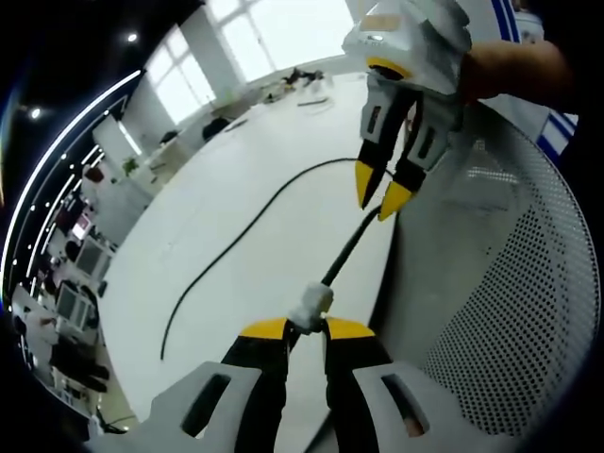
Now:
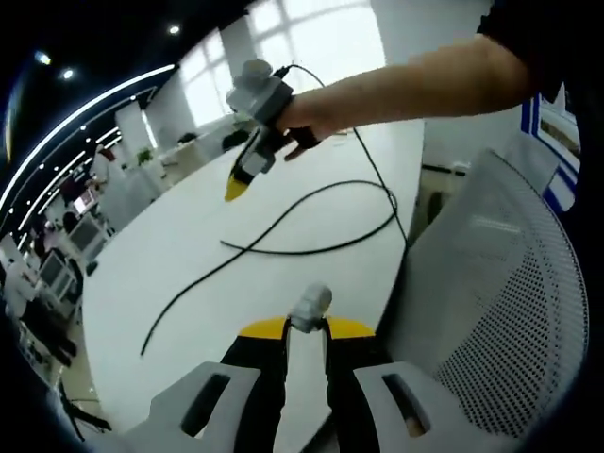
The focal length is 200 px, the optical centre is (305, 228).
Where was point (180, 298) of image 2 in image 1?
[186, 299]
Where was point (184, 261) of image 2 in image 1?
[184, 262]
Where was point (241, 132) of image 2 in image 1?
[219, 120]
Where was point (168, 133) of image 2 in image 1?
[149, 137]
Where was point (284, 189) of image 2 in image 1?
[268, 170]
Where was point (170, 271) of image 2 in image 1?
[172, 274]
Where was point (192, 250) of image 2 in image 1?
[189, 249]
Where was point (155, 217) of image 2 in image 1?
[150, 224]
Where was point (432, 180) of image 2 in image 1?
hidden
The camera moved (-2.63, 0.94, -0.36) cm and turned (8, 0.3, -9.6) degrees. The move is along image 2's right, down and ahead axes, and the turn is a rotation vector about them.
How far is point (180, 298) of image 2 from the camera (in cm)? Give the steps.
In image 1: (186, 299)
Lens distortion: too large to triangulate
Depth: about 34.5 cm
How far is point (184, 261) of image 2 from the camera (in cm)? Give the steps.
In image 1: (184, 262)
Lens distortion: too large to triangulate
Depth: about 43.4 cm
